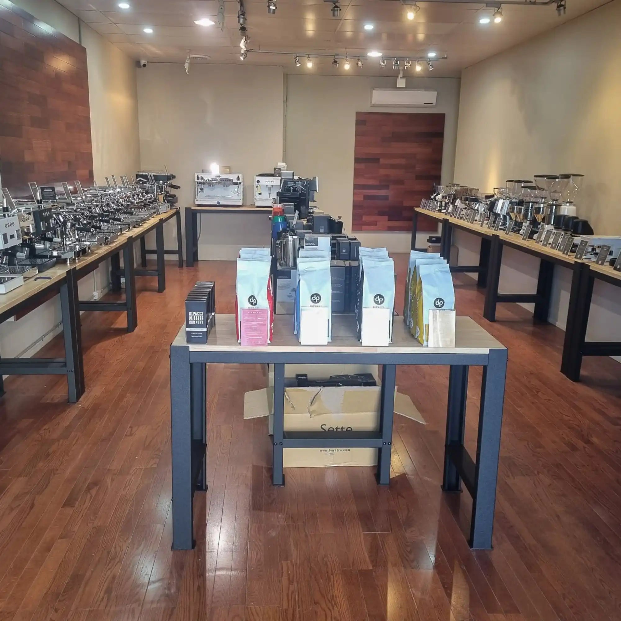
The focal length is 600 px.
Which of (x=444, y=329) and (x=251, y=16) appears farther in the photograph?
(x=251, y=16)

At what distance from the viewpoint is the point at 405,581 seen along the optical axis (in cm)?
207

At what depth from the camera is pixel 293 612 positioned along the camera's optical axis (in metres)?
1.92

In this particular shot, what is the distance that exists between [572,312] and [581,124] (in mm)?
2034

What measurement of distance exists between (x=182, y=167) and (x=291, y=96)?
6.26ft

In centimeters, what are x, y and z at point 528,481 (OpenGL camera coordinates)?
(101, -79, -276)

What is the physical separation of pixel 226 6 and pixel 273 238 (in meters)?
2.12

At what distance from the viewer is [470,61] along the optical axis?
25.1ft

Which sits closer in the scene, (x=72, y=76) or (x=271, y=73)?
(x=72, y=76)

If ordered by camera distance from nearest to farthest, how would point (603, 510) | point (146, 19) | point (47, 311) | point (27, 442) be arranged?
point (603, 510)
point (27, 442)
point (47, 311)
point (146, 19)

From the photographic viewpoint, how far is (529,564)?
2.18 m

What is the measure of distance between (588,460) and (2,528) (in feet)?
8.71

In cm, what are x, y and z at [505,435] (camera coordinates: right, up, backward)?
(105, -67, -322)

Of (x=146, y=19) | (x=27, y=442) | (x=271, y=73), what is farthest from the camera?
(x=271, y=73)

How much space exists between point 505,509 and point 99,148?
17.7ft

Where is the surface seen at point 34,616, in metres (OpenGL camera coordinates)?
(-0.86, -0.96, -1.87)

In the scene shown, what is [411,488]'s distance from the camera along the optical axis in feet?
8.79

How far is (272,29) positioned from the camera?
5.95m

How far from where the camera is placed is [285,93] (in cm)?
871

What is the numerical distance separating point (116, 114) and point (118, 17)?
1.64 meters

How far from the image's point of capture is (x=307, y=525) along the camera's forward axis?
2.38 metres

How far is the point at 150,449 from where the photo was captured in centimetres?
297

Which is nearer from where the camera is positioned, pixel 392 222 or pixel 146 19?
pixel 146 19
